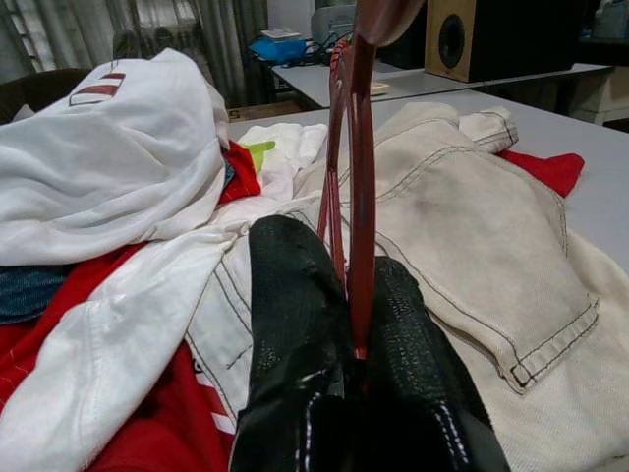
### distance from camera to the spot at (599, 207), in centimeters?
About 35.0 centimeters from the camera.

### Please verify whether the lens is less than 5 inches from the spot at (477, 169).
No.

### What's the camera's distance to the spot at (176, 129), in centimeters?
30.2 centimeters from the camera.

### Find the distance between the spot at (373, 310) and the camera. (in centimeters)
Around 7.0 centimeters.

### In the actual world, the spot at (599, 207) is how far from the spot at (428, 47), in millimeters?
Somewhere around 798 millimeters.

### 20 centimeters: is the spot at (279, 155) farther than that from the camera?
Yes.

